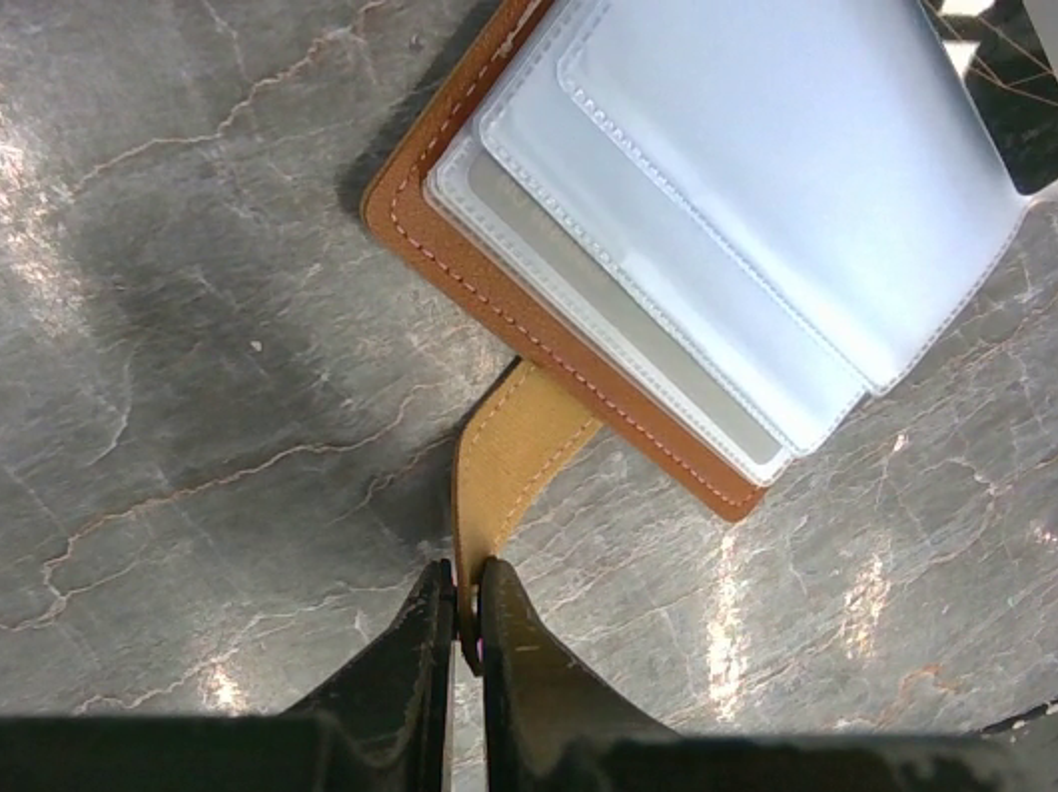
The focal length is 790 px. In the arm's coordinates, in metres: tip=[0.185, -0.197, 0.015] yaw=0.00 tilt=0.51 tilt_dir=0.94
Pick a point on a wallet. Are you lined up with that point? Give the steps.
Wallet: pixel (721, 214)
Where the gripper would land: (457, 564)
Error right in the picture ≈ 0.039 m
Error up in the picture ≈ 0.067 m
Picture right, in the arm's axes = (cos(yaw), sin(yaw)) = (cos(0.00), sin(0.00)) = (1.000, 0.000)
Picture up, in the arm's axes = (-sin(yaw), cos(yaw)) = (0.000, 1.000)
Move = error right × picture right + error up × picture up = 0.039 × (1.000, 0.000) + 0.067 × (0.000, 1.000) = (0.039, 0.067) m
New position = tip + move = (0.185, -0.197) + (0.039, 0.067) = (0.224, -0.130) m
Distance to move = √(0.039² + 0.067²) = 0.078 m
Lined up (within 0.02 m)? 0.078 ≥ 0.02, so no
